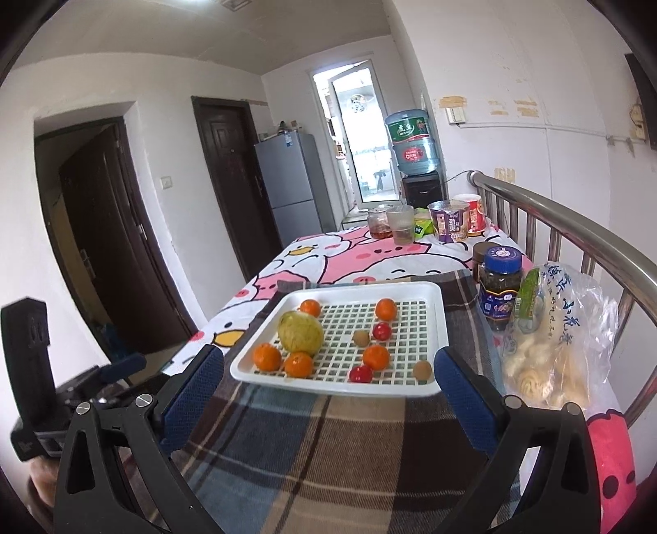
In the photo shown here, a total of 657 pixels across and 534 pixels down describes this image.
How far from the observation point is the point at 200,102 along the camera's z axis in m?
1.676

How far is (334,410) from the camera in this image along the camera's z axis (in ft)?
0.955

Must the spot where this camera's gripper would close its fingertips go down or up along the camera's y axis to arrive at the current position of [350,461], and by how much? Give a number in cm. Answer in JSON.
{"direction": "down", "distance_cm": 16.7}

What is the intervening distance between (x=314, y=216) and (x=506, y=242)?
2170mm

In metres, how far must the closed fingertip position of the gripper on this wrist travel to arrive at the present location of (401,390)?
0.180

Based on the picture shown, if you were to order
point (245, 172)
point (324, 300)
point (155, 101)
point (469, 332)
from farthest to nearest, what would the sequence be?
1. point (245, 172)
2. point (155, 101)
3. point (324, 300)
4. point (469, 332)

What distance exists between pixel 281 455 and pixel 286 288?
443 mm

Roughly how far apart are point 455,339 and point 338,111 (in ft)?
10.961

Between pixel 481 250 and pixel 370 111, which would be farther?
pixel 370 111

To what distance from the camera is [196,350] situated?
0.493 metres

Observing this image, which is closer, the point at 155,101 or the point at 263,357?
the point at 263,357

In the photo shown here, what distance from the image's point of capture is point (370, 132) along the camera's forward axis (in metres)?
2.871

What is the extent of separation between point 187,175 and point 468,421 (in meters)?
2.128

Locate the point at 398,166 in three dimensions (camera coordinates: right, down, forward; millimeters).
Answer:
(432, -644, 1365)

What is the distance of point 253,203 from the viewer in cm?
249.5

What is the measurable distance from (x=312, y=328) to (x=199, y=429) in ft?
0.781

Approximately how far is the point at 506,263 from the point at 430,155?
45.40 inches

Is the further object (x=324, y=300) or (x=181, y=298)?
(x=181, y=298)

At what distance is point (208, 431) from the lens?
0.928ft

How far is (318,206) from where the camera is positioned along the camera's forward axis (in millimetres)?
2626

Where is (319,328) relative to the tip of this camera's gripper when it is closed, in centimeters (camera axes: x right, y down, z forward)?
(-1.2, 4.5, 24.6)

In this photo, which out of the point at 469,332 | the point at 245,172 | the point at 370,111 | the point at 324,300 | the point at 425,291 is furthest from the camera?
the point at 370,111

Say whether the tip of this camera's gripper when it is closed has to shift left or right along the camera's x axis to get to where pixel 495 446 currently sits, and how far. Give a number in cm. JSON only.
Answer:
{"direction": "right", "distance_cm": 5.0}

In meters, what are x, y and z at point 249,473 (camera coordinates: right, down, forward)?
(-0.090, 0.234, 0.217)

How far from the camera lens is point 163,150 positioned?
1412mm

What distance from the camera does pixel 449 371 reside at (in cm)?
9.2

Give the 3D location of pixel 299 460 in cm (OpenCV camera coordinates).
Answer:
(-3.0, 21.4, 23.2)
